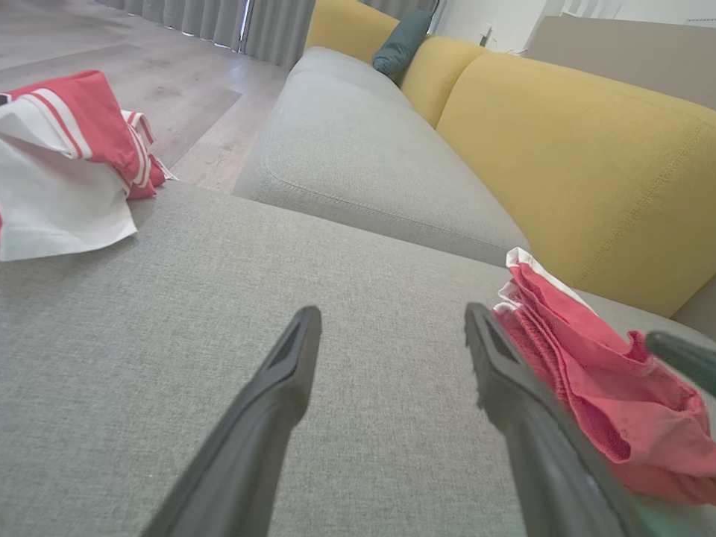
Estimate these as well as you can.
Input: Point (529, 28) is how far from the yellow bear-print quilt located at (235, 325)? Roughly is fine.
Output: I can't answer that: there isn't a yellow bear-print quilt in the photo.
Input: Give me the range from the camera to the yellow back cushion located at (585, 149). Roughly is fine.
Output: 0.69 metres
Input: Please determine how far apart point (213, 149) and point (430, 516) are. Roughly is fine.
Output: 1.47 metres
